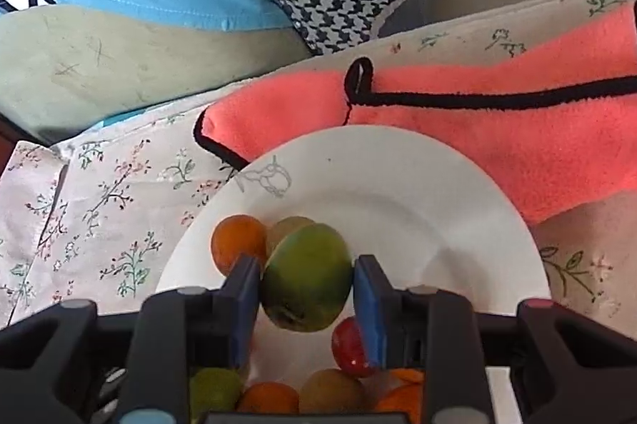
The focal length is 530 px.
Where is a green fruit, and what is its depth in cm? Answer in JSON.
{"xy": [304, 288], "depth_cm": 13.5}
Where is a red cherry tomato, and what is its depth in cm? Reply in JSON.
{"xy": [348, 353], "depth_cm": 18.4}
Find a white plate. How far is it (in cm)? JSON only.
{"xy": [408, 202], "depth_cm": 21.5}
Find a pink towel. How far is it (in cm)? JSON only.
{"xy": [618, 105], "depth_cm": 15.2}
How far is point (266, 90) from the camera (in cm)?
29.8
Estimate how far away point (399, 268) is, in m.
0.21
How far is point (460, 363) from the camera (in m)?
0.07
